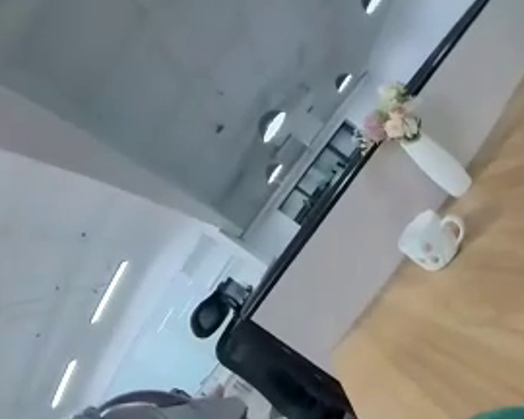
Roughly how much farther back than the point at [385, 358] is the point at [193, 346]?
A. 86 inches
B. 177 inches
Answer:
B
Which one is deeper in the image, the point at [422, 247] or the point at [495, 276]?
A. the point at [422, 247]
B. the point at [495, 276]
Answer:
A
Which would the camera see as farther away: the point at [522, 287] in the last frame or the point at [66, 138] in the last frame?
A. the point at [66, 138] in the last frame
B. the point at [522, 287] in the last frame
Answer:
A
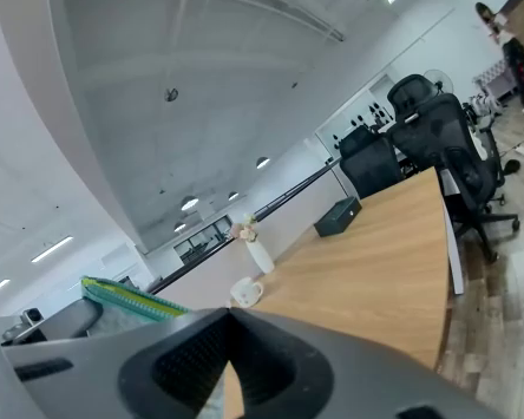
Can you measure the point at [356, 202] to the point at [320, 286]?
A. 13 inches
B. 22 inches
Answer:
B
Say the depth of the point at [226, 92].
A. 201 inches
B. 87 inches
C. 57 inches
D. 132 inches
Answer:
D
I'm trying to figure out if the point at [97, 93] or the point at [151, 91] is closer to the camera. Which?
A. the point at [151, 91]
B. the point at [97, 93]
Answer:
B
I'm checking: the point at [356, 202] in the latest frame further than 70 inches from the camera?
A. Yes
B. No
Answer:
B
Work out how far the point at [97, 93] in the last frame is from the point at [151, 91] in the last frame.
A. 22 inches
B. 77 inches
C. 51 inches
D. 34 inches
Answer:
D
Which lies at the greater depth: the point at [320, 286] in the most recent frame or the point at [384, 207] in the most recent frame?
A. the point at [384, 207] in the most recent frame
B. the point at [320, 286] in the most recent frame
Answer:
A
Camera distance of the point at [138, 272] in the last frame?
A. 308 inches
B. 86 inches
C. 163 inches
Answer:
C
